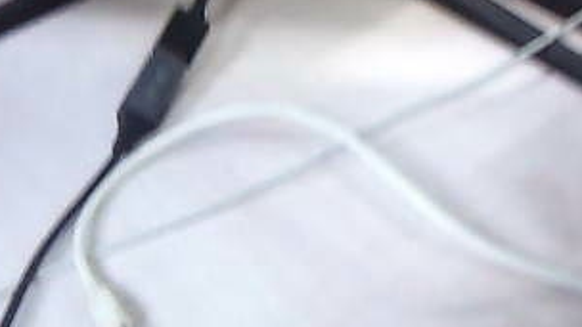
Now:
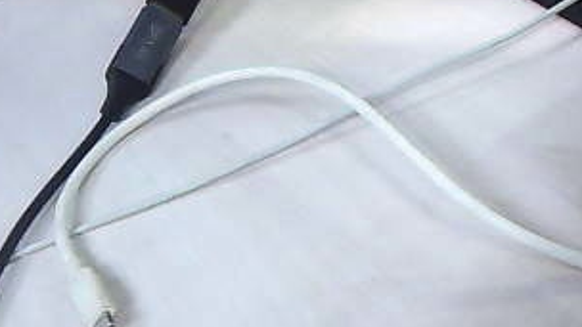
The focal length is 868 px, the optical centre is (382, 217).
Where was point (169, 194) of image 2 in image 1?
[177, 221]
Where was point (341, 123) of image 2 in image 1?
[333, 156]
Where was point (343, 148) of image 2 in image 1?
[335, 179]
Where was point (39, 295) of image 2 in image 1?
[60, 313]
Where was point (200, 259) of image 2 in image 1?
[207, 279]
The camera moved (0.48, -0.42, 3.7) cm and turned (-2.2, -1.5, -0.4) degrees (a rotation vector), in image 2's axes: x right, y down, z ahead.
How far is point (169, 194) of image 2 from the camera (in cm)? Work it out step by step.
Match in image 1: (177, 221)
Lens distortion: small
Corrected for the turn = (177, 221) rotated by (2.2, 1.5, 0.4) degrees = (201, 186)
Shift in x = 201 - 169 = 32 px
Pixels from centre = 201 - 382 = -181 px
Depth = (focal length * move right - pixels from centre * move ahead) / shift = (868 * 0.48 - (-181) * 3.7) / 32 = (416.64 - (-669.7)) / 32 = 1086.34 / 32 = 33.9 cm
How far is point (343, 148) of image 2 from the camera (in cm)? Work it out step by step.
Match in image 1: (335, 179)
Lens distortion: small
Corrected for the turn = (335, 179) rotated by (2.2, 1.5, 0.4) degrees = (358, 145)
Shift in x = 358 - 343 = 15 px
Pixels from centre = 358 - 382 = -24 px
Depth = (focal length * move right - pixels from centre * move ahead) / shift = (868 * 0.48 - (-24) * 3.7) / 15 = (416.64 - (-88.8)) / 15 = 505.44 / 15 = 33.7 cm
